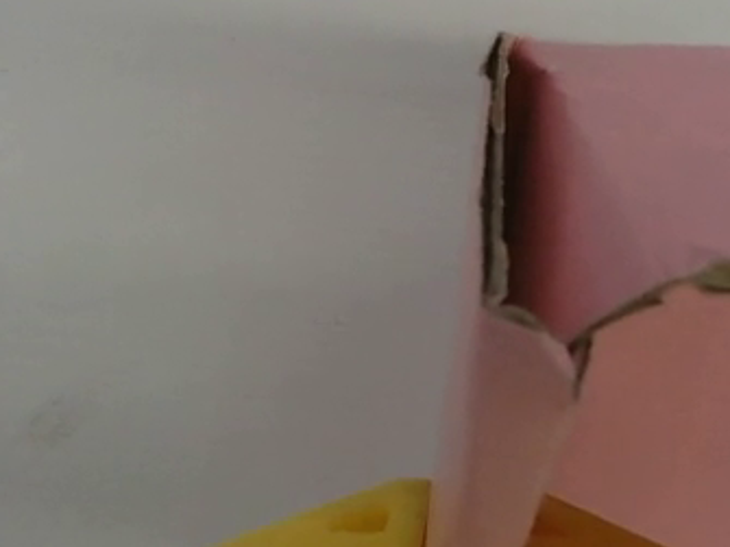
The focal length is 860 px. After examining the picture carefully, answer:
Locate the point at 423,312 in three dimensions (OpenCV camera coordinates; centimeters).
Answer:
(1.7, 1.1, 24.7)

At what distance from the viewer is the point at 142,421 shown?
224mm

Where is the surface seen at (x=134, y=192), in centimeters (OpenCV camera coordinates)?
(-6.5, -2.3, 24.9)

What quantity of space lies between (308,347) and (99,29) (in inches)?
4.79

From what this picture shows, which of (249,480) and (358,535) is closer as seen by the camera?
(358,535)

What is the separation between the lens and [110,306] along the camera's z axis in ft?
0.769

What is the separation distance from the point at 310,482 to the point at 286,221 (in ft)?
0.245

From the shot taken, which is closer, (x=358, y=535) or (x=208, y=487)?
(x=358, y=535)

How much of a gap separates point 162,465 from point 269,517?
0.096ft

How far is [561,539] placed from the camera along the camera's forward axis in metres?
0.077

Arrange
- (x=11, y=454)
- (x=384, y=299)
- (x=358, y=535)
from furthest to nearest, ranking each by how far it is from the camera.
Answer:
(x=384, y=299)
(x=11, y=454)
(x=358, y=535)

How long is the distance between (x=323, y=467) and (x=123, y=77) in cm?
13.2

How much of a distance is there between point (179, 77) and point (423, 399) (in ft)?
0.407

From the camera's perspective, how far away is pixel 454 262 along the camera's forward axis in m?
0.255

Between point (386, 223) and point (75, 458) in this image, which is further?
point (386, 223)

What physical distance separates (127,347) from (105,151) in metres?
0.060

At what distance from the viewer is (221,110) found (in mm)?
265

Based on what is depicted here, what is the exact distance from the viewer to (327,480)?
0.224 meters

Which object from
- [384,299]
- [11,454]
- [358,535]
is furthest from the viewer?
[384,299]

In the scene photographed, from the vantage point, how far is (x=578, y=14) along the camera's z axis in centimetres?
30.5

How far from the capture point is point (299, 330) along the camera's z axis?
0.785 ft

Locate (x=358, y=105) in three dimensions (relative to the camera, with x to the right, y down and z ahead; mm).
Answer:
(-2, -54, 273)

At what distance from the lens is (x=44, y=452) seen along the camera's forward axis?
21.7 centimetres
